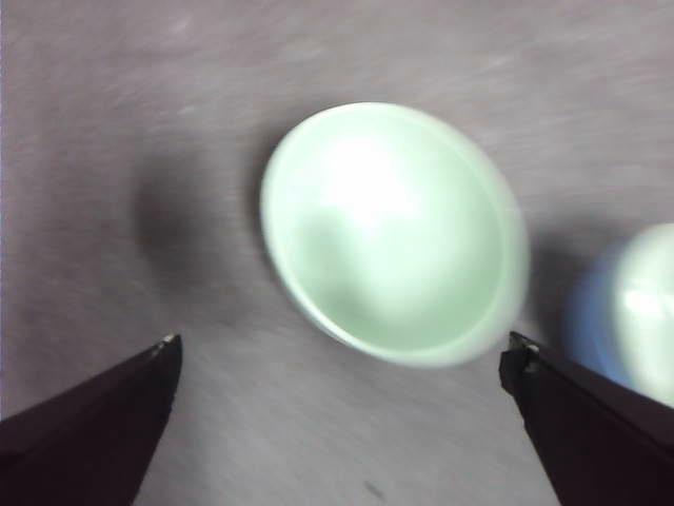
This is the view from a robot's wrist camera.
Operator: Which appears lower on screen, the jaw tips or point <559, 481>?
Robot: Point <559, 481>.
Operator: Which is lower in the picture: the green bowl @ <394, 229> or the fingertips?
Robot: The fingertips.
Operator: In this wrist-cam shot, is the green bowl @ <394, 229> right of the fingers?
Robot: yes
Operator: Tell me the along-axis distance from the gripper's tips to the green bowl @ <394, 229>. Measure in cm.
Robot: Roughly 17.0 cm.
